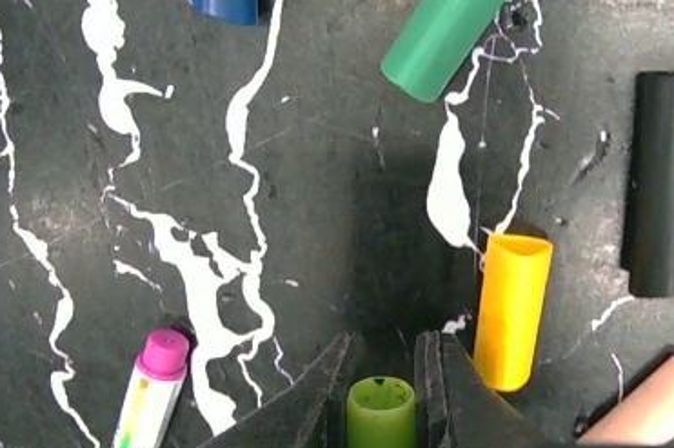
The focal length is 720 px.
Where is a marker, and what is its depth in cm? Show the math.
Pixel: (160, 367)
Edge pixels: (126, 398), (171, 413)
Apparent span = sqrt((171 - 126)^2 + (413 - 398)^2) = 47 px
True span: about 1.0 cm
Distance from the camera = focal length * true span / apparent span = 720 * 1.0 / 47 = 15.3 cm
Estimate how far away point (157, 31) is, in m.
0.137
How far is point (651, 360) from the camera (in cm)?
15.2
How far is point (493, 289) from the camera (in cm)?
14.2
